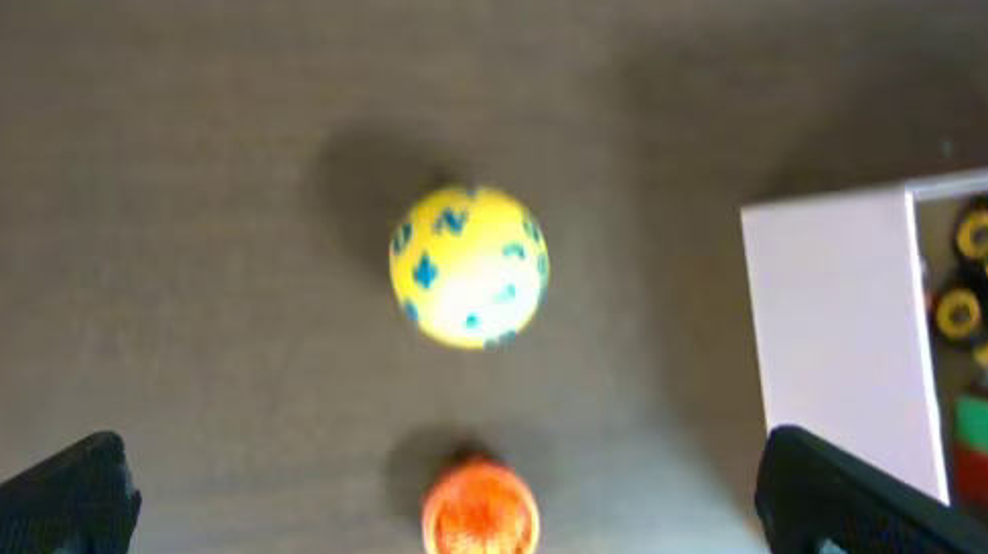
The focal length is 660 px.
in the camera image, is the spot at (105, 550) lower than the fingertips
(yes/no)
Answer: Yes.
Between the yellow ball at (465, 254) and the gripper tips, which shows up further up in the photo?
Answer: The yellow ball at (465, 254) is further up in the photo.
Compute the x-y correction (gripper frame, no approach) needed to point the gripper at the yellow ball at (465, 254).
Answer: Move 0.2 in right and 1.8 in down.
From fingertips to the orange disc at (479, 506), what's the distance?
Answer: 8.3 in in a straight line.
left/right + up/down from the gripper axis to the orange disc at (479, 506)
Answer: Move 0.5 in right and 6.3 in down.
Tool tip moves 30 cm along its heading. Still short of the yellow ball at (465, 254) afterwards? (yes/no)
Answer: no
